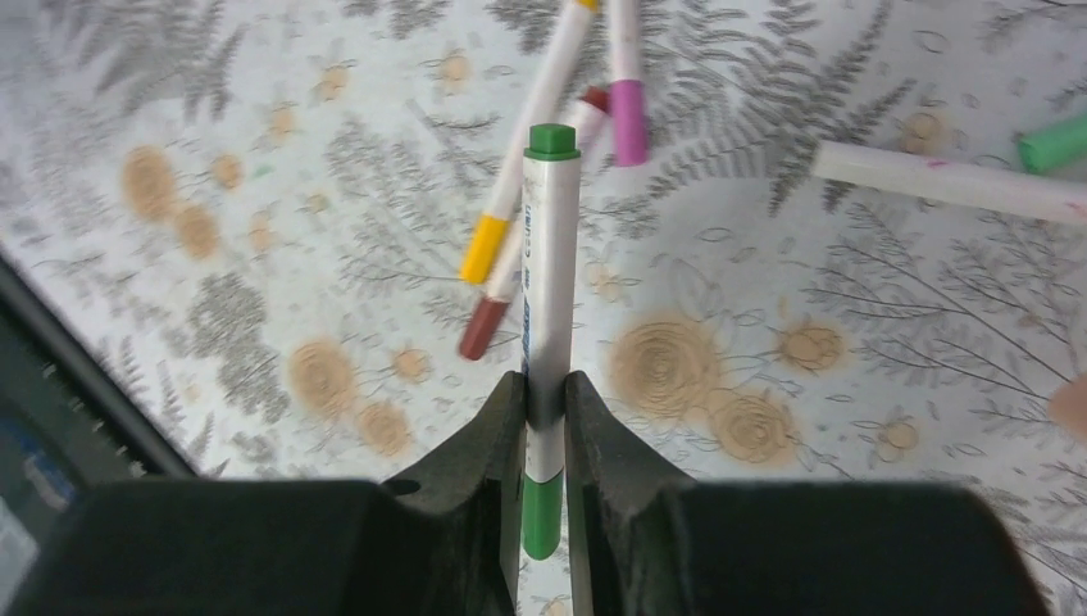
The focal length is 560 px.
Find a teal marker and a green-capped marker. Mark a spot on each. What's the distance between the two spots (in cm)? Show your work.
Teal marker: at (549, 186), depth ≈ 12.0 cm
Green-capped marker: at (1051, 148), depth ≈ 17.4 cm
Gap across the image ≈ 16.2 cm
Depth gap = 17.4 - 12.0 = 5.4 cm
Distance = √(gap across the image² + depth gap²) = √(16.2² + 5.4²) = 17.1 cm
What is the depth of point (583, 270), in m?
0.23
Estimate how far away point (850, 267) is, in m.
0.20
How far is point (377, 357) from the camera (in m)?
0.27
